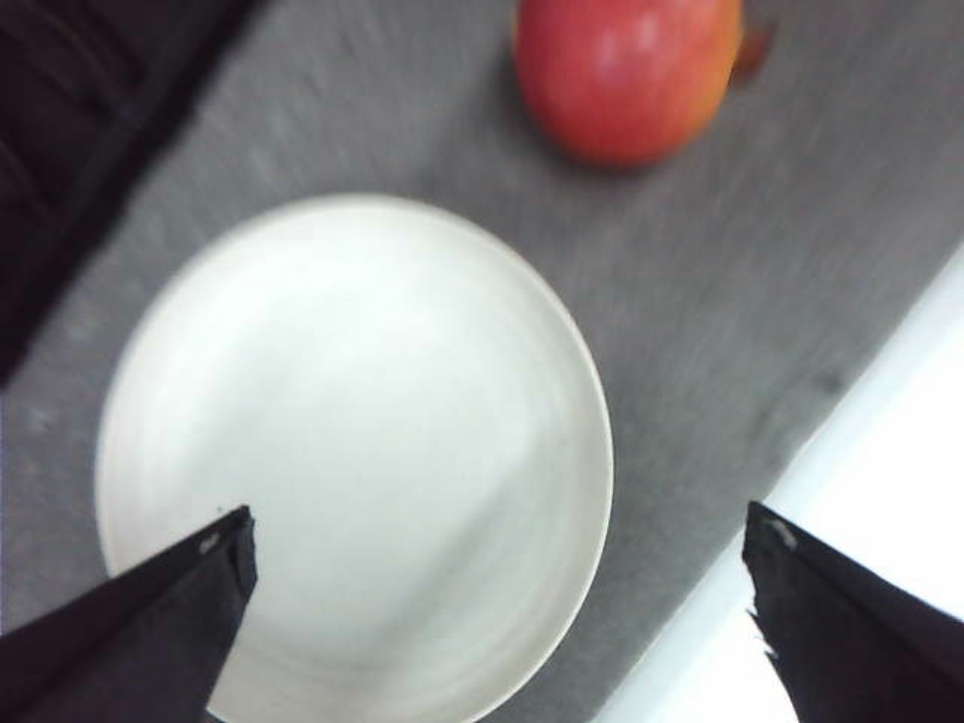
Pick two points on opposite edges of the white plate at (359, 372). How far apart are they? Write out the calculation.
Actual size ≈ 20.4 cm
Edge pixels: (98, 459), (610, 459)
Apparent size = 610 - 98 = 512 px
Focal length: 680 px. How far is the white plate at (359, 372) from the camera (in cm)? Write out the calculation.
Distance from the camera = focal length · actual size / apparent size = 680 · 20.4 / 512 = 27.1 cm
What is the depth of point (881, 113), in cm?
27.1
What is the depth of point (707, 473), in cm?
26.4
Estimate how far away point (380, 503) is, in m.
0.277
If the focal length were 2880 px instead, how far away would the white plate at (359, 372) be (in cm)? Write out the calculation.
Distance from the camera = focal length · actual size / apparent size = 2880 · 20.4 / 512 = 114.7 cm
